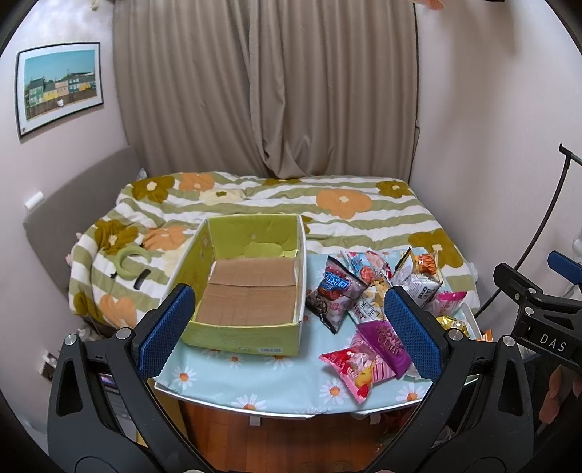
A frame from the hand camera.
At what distance from the camera does the closed curtain at (266, 91) appear? No need to be exact.
119 centimetres
Judge whether pixel (265, 97) lies more than 200 centimetres away from the camera.
no
Using depth, how far is pixel (111, 197) from the closed curtain at (266, 91)? No need to be exact.
118 centimetres
is pixel (113, 169) closer than 300 centimetres to the camera
yes
For this image, determine the depth of pixel (355, 306). No need to be exact.
43 centimetres
Find the depth of pixel (228, 258). No need to be exact.
60 centimetres
Guess how far pixel (111, 197) is from the lens. No need to be exact.
109 centimetres
How far away does pixel (270, 43) sit from the point where this was shot? No need to be exact.
99 centimetres
